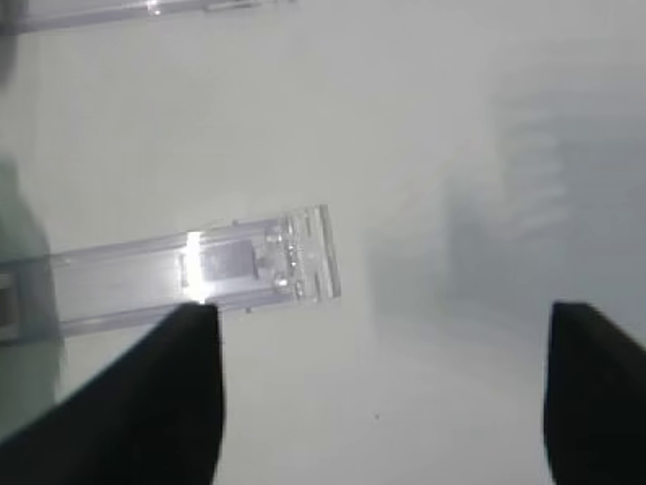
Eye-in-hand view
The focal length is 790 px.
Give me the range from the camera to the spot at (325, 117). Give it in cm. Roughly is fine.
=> 32cm
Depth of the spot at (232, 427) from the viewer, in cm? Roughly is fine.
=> 33cm
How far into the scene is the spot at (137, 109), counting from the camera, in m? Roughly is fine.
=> 0.33m
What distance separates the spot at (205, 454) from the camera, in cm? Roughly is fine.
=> 12cm
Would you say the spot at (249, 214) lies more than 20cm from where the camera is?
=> Yes
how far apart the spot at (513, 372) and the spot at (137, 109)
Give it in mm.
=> 187mm
